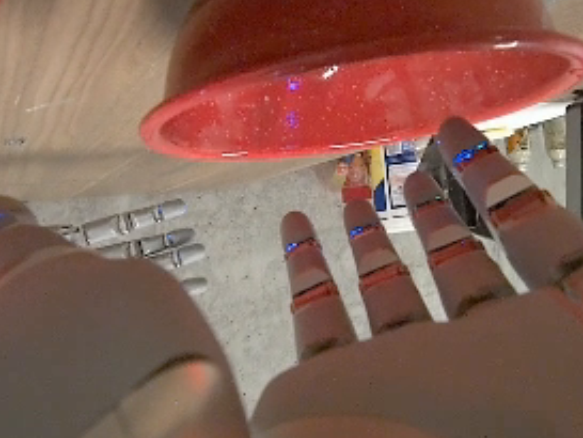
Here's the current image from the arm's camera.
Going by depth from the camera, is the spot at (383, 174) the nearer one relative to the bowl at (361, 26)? no
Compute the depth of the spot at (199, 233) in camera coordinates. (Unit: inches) 39.5 inches from the camera.
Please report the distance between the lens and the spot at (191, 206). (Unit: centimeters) The depth is 99.3 centimeters.
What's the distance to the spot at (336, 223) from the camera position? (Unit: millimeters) The spot at (336, 223) sits about 1229 millimeters away.
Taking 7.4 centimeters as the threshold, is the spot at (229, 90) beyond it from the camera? yes
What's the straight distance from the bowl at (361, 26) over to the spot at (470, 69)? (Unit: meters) Just about 0.120 meters.
